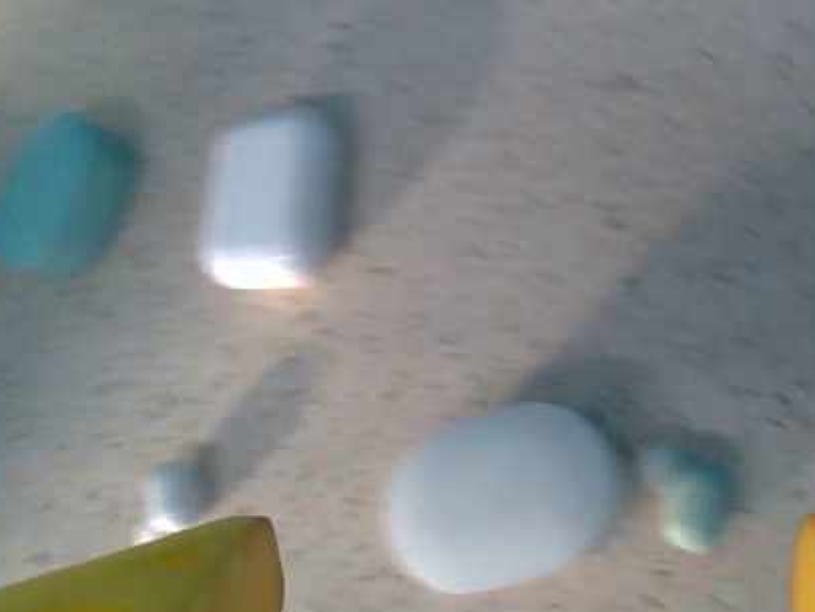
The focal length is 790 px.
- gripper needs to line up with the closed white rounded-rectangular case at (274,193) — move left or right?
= left
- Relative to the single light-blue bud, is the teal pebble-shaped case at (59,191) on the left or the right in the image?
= left
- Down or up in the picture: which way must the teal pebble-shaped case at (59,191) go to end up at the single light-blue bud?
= down
